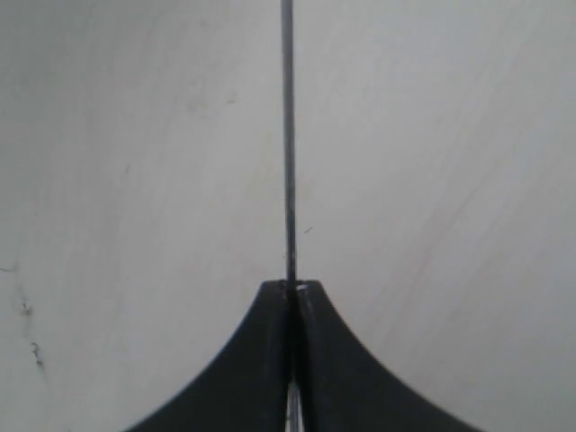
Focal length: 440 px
### What's the z-distance of the spot at (552,185) from the camera, in cm? Roughly is fine. Return JSON.
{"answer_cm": 19}

### Could you check if the spot at (314,128) is closer to the camera than 35 centimetres? Return JSON.
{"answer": true}

### If I'm looking through this camera, how far away is the spot at (65,193), in cm? Roughly is fine. Return JSON.
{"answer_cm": 20}

### In the actual world, the spot at (314,128) is how far from the spot at (544,94), in cm? Roughly is fine. Return JSON.
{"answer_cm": 9}

### In this picture, how far from the camera is the spot at (303,220), in cm? Roughly is fine. Return JSON.
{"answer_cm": 20}

### What depth does the camera see the spot at (544,94) at, in cm? Roughly is fine. Return JSON.
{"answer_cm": 18}

